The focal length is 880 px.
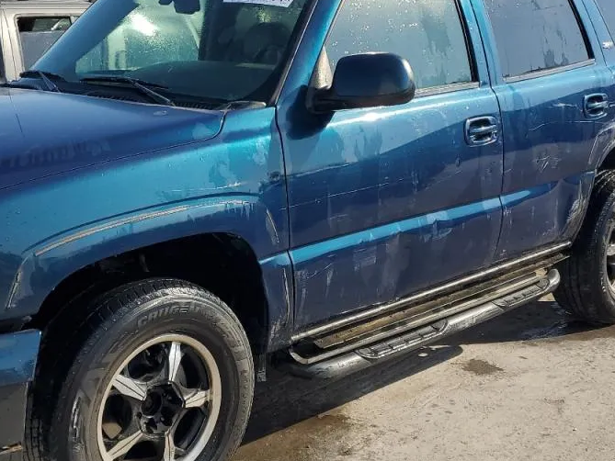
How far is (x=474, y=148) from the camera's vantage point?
12.5 feet

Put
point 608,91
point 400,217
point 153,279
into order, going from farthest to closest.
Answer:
point 608,91
point 400,217
point 153,279

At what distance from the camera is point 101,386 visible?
8.85 ft

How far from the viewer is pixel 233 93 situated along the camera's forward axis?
324cm

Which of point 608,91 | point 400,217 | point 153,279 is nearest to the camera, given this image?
point 153,279

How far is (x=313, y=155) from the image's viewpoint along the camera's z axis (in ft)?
10.5

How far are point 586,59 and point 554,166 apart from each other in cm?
64

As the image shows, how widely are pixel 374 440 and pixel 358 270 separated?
2.47 feet

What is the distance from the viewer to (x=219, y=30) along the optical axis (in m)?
3.55

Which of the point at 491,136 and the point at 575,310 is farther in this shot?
the point at 575,310

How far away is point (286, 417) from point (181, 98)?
149 cm

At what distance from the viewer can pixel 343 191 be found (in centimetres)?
329

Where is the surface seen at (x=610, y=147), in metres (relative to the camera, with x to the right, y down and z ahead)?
(1.53, -0.43, 4.67)

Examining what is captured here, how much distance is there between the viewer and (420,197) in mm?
3610

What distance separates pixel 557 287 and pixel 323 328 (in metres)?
1.96

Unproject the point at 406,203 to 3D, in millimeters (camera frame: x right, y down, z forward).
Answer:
(388, -109, 3548)

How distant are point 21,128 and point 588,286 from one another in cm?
316

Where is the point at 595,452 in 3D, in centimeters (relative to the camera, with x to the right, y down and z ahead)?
(112, 87, 365)

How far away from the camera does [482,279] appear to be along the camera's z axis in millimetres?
4159

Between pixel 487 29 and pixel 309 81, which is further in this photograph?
pixel 487 29

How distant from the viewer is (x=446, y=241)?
3.79m

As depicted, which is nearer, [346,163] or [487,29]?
[346,163]

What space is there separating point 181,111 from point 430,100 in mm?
1116
